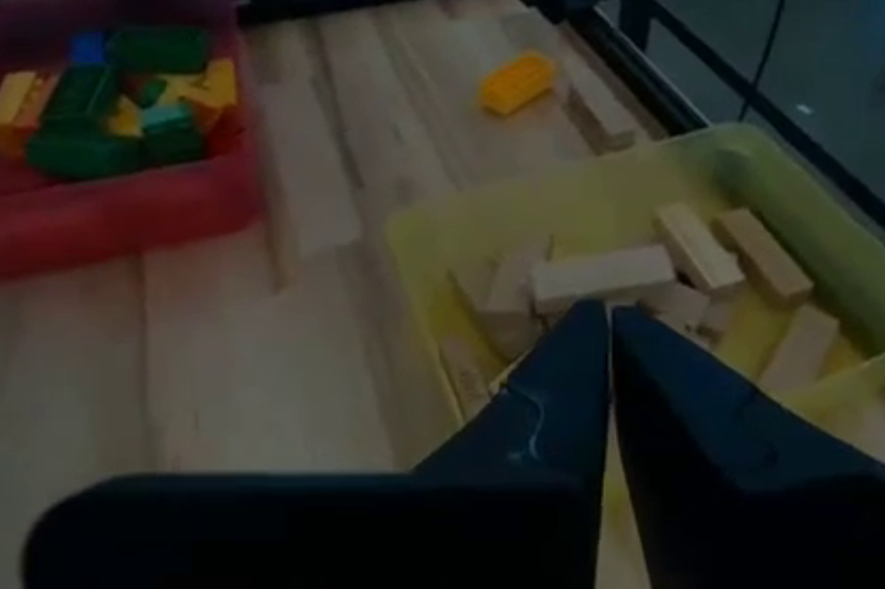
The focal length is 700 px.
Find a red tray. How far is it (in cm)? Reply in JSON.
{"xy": [18, 225], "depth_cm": 39.5}
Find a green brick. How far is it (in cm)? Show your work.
Position in the image: (150, 48)
Edges: (107, 49), (207, 49)
Apparent size = 207 - 107 = 100 px
Actual size: about 7.0 cm
Distance from the camera = focal length * actual size / apparent size = 700 * 7.0 / 100 = 49.0 cm
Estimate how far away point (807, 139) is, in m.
1.997
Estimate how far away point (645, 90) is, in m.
0.581
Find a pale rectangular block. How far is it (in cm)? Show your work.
Position in the image: (623, 272)
Edges: (534, 291), (670, 263)
Apparent size = sqrt((670 - 534)^2 + (291 - 263)^2) = 139 px
Actual size: about 7.5 cm
Distance from the camera = focal length * actual size / apparent size = 700 * 7.5 / 139 = 37.8 cm
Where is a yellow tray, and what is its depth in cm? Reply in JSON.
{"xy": [719, 167], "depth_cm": 47.6}
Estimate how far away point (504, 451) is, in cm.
6.2
